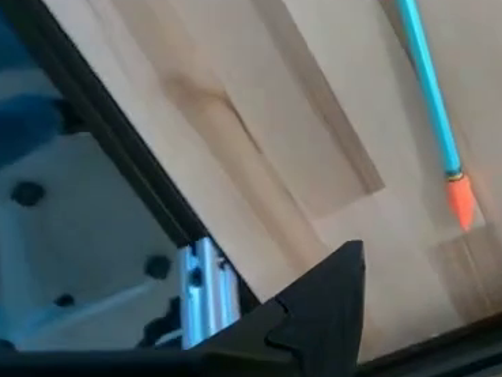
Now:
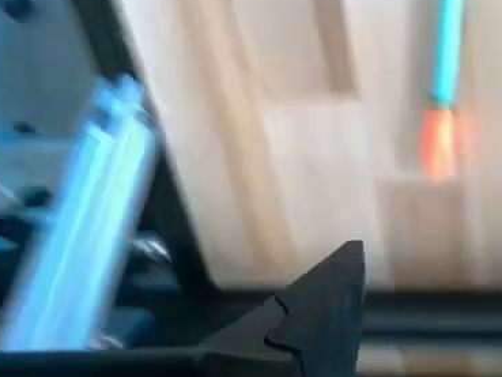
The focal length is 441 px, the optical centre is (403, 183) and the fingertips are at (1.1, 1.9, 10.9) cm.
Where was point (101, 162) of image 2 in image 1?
[199, 310]
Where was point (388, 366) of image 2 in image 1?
out of view
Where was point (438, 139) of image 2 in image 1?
[463, 198]
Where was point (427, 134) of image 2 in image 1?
[453, 198]
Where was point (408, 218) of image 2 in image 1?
[459, 264]
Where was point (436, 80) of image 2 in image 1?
[445, 157]
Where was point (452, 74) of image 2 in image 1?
[455, 147]
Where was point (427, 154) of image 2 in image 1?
[458, 213]
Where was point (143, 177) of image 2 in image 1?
[235, 312]
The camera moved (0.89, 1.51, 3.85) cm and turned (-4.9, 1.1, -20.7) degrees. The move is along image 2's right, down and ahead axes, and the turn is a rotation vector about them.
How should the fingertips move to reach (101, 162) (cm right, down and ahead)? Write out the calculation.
In image 1: (199, 310)
Lens distortion: small
Corrected for the turn = (199, 310) rotated by (4.9, -1.1, 20.7) degrees = (167, 191)
Shift in x = 167 - 101 = 66 px
Pixels from centre = 167 - 403 = -236 px
Depth = (focal length × move right - pixels from centre × move ahead) / shift = (441 × 0.89 - (-236) × 3.85) / 66 = (392.49 - (-908.6)) / 66 = 1301.09 / 66 = 19.7 cm
Right of the camera ≈ -13.7 cm
Down from the camera ≈ -0.9 cm
Offset = (right, down, depth) - fingertips = (-13.7, -0.9, 19.7) - (1.1, 1.9, 10.9) = (-14.8, -2.8, 8.8) cm
Between the fingers? no
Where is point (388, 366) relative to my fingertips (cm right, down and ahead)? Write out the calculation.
In image 1: out of view, so can't triangulate
Depth ≈ 22.9 cm
Right of the camera = (x - centre x) × depth / focal length = (388 - 403) × 22.9 / 441 = -0.8 cm
Down from the camera = (y - centre y) × depth / focal length = (366 - 183) × 22.9 / 441 = 9.5 cm
Offset = (right, down, depth) - fingertips = (-0.8, 9.5, 22.9) - (1.1, 1.9, 10.9) = (-1.9, 7.6, 12.0) cm
Between the fingers? no
